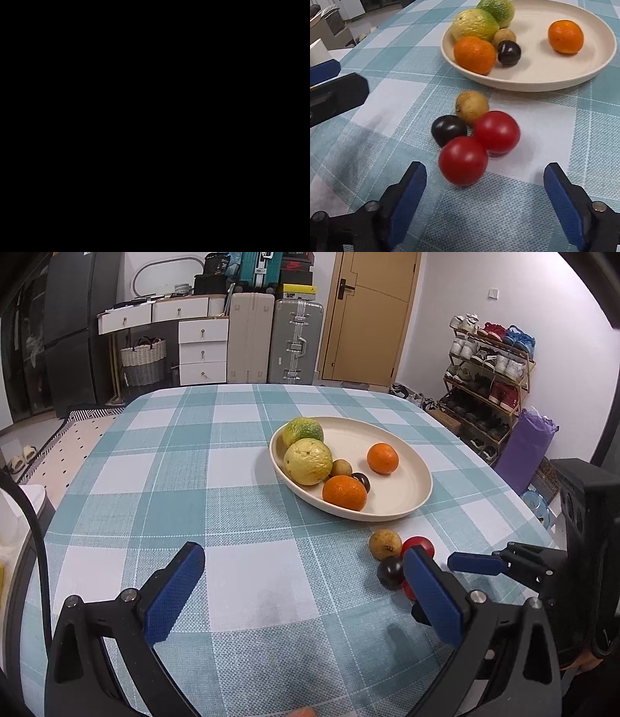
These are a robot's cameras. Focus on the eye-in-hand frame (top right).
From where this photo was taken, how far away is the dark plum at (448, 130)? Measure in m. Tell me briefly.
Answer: The dark plum at (448, 130) sits 0.137 m from the camera.
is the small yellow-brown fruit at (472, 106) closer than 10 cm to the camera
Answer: No.
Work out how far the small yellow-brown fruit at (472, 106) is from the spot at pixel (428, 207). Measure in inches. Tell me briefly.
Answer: Straight-line distance, the small yellow-brown fruit at (472, 106) to the spot at pixel (428, 207): 3.2 in.
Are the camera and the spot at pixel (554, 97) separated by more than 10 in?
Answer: No.
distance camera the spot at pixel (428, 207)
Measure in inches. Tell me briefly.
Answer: The z-distance from the camera to the spot at pixel (428, 207) is 5.4 in.
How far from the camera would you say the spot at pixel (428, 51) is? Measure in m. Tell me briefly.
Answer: The camera is separated from the spot at pixel (428, 51) by 0.261 m.
